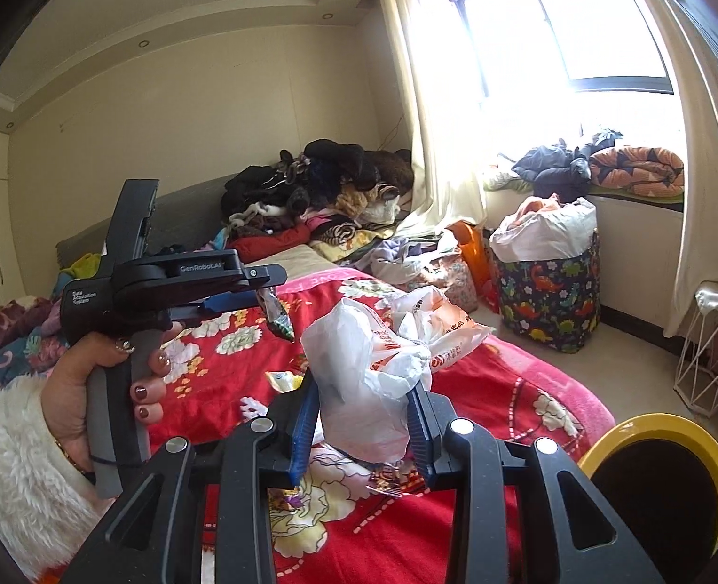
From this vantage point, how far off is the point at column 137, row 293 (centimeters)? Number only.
13
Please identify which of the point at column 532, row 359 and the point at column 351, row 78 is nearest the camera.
point at column 532, row 359
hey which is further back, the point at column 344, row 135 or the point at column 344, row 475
point at column 344, row 135
